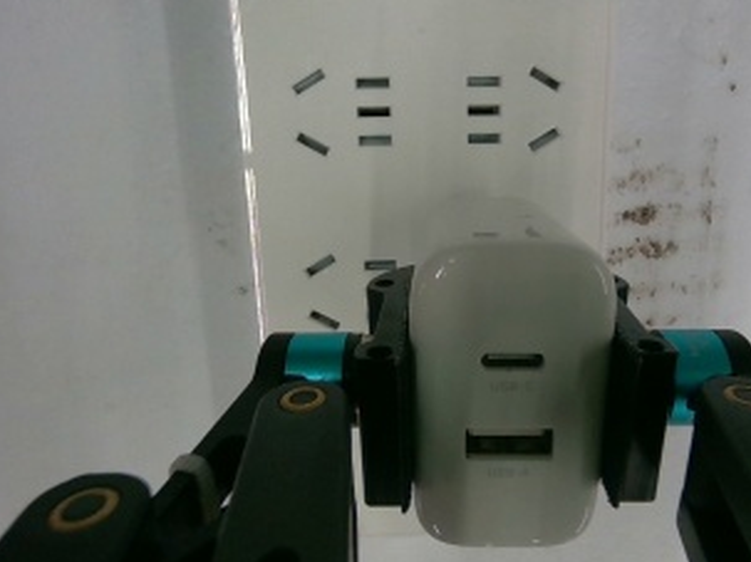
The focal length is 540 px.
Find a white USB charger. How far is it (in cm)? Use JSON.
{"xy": [506, 392], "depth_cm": 8.2}
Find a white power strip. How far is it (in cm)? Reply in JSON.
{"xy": [425, 144], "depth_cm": 12.5}
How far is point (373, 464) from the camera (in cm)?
8.1
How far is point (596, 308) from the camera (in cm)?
8.0
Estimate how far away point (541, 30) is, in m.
0.12
